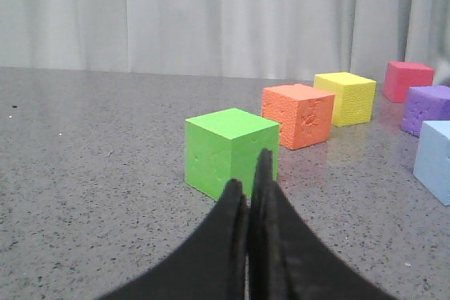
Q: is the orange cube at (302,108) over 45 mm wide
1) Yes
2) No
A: 1
